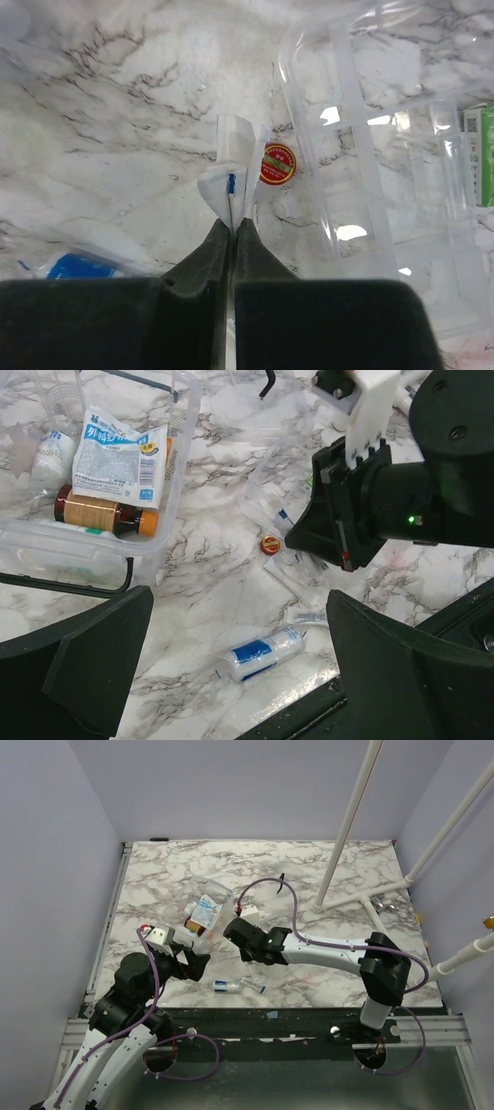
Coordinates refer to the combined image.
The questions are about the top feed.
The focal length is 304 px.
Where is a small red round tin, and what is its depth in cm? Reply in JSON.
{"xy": [276, 163], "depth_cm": 18.6}
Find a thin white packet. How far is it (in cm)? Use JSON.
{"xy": [234, 173], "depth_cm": 12.8}
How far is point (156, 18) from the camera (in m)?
0.176
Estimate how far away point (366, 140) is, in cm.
18.8
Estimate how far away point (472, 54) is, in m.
0.175
